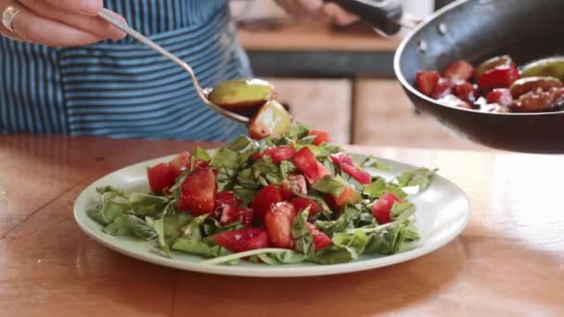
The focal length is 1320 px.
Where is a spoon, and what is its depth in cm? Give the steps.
Pixel: (175, 60)
Endpoints: (103, 8), (248, 123)
Size in the image = √((248 − 103)² + (123 − 8)²) = 185 px
Actual size ≈ 13.3 cm
Distance = focal length × actual size / size in the image = 1320 × 13.3 / 185 = 94.9 cm
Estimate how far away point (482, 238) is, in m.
0.924
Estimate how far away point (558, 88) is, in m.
1.014
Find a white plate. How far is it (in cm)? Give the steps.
Pixel: (430, 226)
Endpoints: (80, 226), (464, 226)
Size in the image = 464 − 80 = 384 px
Actual size ≈ 26.1 cm
Distance = focal length × actual size / size in the image = 1320 × 26.1 / 384 = 89.7 cm
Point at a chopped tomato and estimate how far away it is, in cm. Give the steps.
Pixel: (242, 239)
Endpoints: (211, 239), (267, 238)
Size in the image = √((267 − 211)² + (239 − 238)²) = 56 px
Actual size ≈ 3.6 cm
Distance = focal length × actual size / size in the image = 1320 × 3.6 / 56 = 84.9 cm
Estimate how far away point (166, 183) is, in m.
0.952
